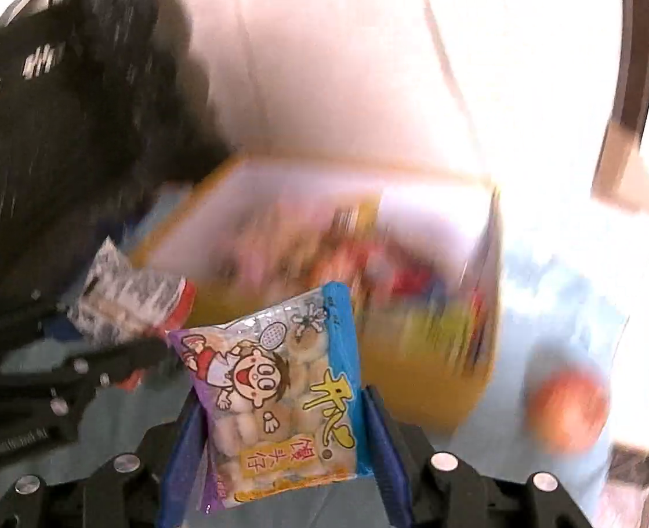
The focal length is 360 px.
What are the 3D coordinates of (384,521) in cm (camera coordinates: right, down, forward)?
(5.6, 20.9, 23.5)

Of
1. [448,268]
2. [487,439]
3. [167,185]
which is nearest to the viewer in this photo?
[487,439]

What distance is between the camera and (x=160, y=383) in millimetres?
351

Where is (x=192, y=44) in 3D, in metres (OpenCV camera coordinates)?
(-0.192, -0.350, 0.453)

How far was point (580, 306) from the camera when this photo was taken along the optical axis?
349 mm

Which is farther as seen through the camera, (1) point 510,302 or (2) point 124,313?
(1) point 510,302

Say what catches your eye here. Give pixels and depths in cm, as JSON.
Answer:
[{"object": "silver packet", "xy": [129, 297], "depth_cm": 16.9}, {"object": "yellow box", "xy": [431, 378], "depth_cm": 22.3}, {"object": "apple", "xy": [567, 407], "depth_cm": 22.4}, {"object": "cartoon biscuit packet", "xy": [280, 401], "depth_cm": 10.6}]

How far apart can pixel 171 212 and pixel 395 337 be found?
43.4cm

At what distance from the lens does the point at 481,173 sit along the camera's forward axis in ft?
1.404

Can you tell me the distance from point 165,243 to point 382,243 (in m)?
0.238

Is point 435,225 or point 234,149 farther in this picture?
point 234,149

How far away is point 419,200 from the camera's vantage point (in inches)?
15.57

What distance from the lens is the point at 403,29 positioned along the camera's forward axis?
1.128 feet

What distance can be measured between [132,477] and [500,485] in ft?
0.288

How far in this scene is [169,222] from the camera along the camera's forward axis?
0.365 metres

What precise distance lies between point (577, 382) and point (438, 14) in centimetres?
38.9

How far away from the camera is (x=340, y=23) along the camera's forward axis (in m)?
0.366

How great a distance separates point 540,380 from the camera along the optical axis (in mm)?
311
